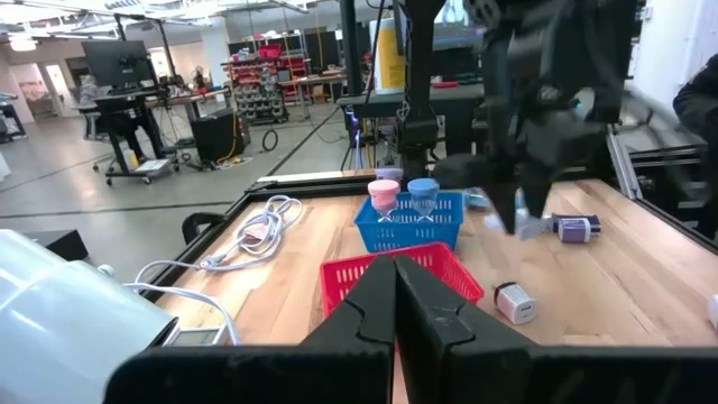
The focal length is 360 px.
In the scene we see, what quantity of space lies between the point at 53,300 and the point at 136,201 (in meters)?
3.700

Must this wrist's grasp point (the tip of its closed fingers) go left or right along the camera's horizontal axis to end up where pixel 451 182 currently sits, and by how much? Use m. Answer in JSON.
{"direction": "right", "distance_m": 0.082}

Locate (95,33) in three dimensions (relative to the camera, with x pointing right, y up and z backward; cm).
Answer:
(-334.5, 216.3, -451.2)

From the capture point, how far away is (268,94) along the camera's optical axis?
4.919m

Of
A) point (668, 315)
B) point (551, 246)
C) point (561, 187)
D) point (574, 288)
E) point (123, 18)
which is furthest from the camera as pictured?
point (123, 18)

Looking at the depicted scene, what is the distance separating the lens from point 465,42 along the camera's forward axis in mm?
1226

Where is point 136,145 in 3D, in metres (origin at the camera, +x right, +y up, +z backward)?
(-2.412, 0.641, -3.848)

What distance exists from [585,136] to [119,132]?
435.3 cm

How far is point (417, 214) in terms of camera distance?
0.537 m

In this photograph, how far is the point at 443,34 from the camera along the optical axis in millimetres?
1196

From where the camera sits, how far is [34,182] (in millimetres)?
4299

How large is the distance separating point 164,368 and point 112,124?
4.418m

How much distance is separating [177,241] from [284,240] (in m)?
2.263

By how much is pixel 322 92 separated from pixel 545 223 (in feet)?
16.224

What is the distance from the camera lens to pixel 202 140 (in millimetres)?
4032

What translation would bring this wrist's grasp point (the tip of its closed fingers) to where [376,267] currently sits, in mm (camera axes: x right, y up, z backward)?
(-6, 3, 15)

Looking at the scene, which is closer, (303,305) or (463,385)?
(463,385)

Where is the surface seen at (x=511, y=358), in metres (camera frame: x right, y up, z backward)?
(0.017, -0.018, -0.042)

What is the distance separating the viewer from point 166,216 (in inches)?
117.63

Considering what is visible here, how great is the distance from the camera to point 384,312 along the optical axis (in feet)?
0.228

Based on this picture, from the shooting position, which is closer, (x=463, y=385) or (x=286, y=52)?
(x=463, y=385)

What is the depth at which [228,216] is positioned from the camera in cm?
69.4

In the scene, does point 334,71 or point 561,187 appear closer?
point 561,187

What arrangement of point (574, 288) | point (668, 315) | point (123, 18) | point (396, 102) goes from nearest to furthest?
point (668, 315)
point (574, 288)
point (396, 102)
point (123, 18)

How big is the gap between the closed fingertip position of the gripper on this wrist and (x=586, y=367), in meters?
0.074

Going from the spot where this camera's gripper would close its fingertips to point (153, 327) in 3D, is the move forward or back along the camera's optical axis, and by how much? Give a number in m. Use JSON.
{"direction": "forward", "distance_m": 0.184}

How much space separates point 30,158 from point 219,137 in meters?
2.878
